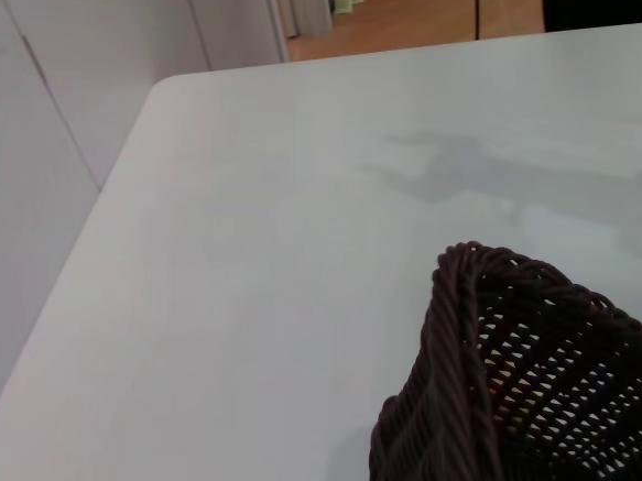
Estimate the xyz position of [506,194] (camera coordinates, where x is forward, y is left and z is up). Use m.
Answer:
(0.548, -0.151, 0.038)

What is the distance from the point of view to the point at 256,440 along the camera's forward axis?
42.4 cm

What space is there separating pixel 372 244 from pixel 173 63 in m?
0.496

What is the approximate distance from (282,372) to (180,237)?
18.6 cm

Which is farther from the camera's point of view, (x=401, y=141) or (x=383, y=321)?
(x=401, y=141)

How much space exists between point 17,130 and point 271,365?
0.283 m

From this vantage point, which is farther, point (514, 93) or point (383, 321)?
point (514, 93)

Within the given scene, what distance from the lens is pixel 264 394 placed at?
0.449 meters

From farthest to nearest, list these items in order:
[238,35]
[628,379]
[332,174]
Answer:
[238,35]
[332,174]
[628,379]

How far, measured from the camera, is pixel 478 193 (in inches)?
21.88

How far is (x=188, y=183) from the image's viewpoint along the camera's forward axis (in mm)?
643

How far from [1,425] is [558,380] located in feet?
1.214

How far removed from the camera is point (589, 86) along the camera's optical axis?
2.086 feet

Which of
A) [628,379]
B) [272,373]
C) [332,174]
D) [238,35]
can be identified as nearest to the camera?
[628,379]

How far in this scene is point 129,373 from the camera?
0.485 meters

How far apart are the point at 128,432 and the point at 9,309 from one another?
0.473 ft

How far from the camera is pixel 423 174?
0.587 m

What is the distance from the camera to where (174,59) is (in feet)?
2.967

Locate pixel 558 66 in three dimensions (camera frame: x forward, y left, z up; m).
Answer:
(0.670, -0.236, 0.173)

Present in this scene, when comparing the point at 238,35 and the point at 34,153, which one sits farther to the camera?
the point at 238,35

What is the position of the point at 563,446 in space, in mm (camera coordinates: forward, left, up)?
(369, -132, -112)

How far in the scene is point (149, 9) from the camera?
32.82 inches

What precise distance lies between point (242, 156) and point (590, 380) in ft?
1.354
